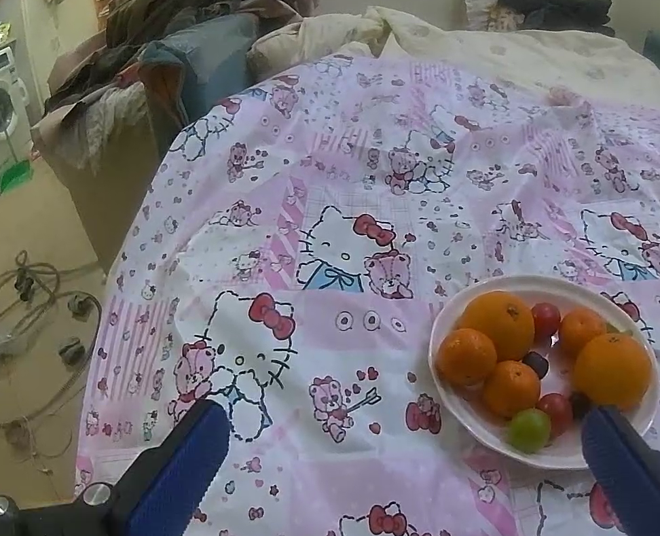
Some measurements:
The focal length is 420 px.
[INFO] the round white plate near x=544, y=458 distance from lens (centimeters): 22.9
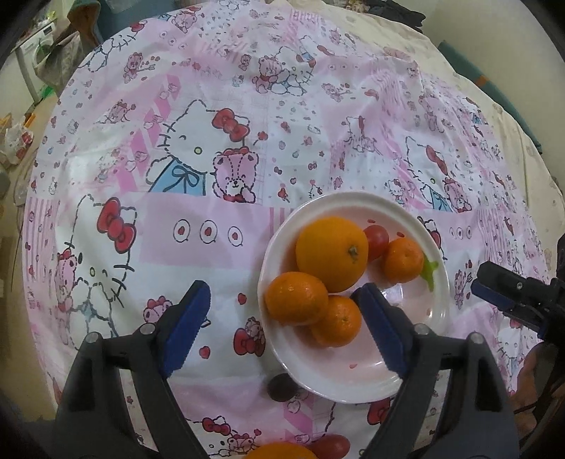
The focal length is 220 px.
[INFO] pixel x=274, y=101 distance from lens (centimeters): 25.2
